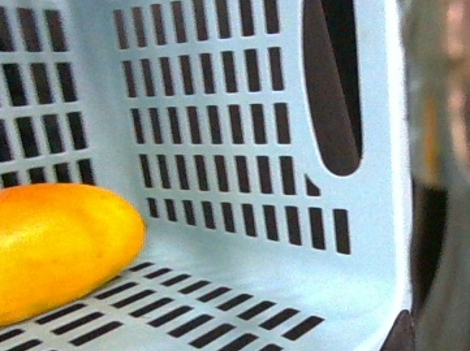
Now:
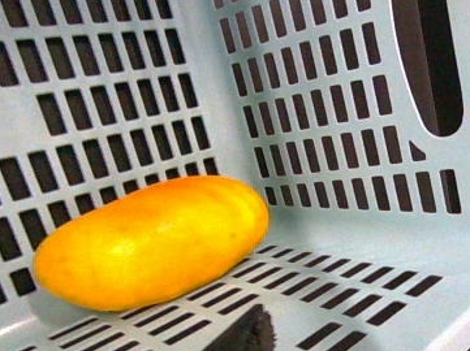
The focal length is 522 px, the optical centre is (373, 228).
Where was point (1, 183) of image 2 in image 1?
out of view
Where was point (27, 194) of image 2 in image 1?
out of view
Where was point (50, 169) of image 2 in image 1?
out of view
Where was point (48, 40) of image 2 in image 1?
out of view
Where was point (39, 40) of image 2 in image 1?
out of view
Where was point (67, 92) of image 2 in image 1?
out of view
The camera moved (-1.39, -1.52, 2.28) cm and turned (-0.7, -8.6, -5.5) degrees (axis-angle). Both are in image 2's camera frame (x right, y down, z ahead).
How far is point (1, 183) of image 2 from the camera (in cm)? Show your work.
Same point in image 1: out of view, so can't triangulate
Depth ≈ 25.5 cm
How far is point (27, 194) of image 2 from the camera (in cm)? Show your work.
Same point in image 1: out of view, so can't triangulate
Depth ≈ 26.4 cm
